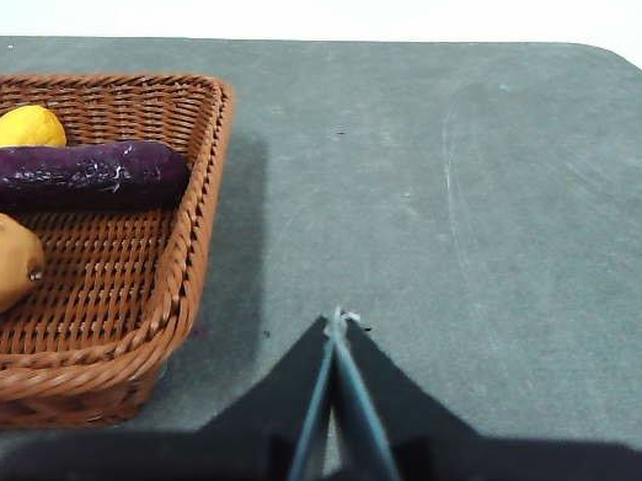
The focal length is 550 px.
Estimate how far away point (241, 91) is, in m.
0.56
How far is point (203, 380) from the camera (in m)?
0.26
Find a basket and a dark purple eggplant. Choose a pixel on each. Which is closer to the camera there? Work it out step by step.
Basket: pixel (73, 358), depth ≈ 19.6 cm
Dark purple eggplant: pixel (127, 174), depth ≈ 31.9 cm
Comparison: 19.6 < 31.9
Closer to the camera: basket
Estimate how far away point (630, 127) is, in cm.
52.0
